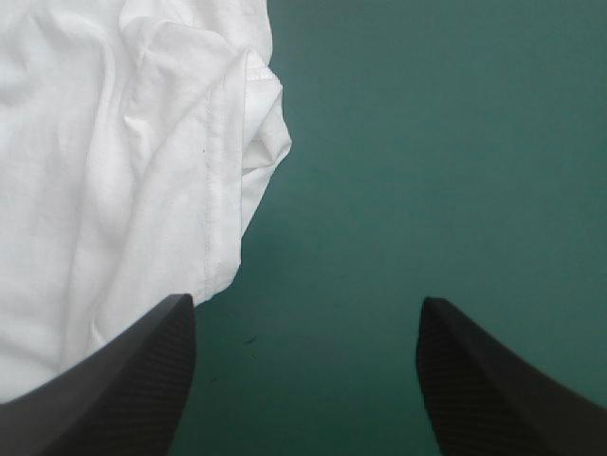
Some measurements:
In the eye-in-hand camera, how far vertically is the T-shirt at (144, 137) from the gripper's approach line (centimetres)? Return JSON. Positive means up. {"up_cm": 1.4}
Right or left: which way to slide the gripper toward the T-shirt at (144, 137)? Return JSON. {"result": "left"}
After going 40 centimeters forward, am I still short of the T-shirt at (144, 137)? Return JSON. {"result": false}
